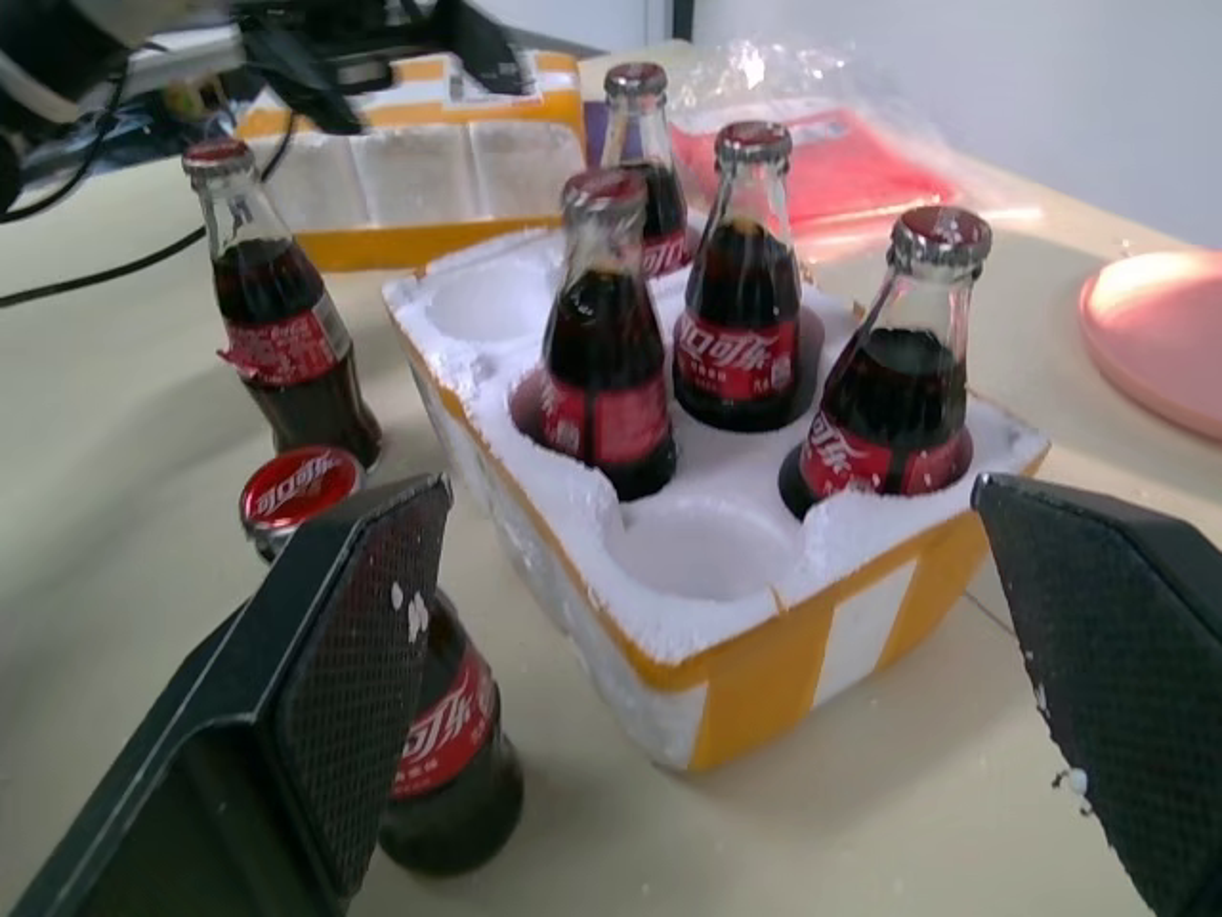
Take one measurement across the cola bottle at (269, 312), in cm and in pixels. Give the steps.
Physical size ≈ 4.8 cm
Edge pixels: (227, 334), (323, 286)
Size in pixels = √((323 − 227)² + (334 − 286)²) = 107 px
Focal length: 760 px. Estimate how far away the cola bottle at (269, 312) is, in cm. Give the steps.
Depth = focal length × physical size ÷ size in pixels = 760 × 4.8 ÷ 107 = 34.1 cm
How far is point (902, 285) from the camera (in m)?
0.229
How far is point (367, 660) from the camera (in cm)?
7.3
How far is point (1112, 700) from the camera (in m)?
0.074
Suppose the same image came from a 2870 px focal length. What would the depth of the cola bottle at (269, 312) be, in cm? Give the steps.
Depth = focal length × physical size ÷ size in pixels = 2870 × 4.8 ÷ 107 = 128.7 cm
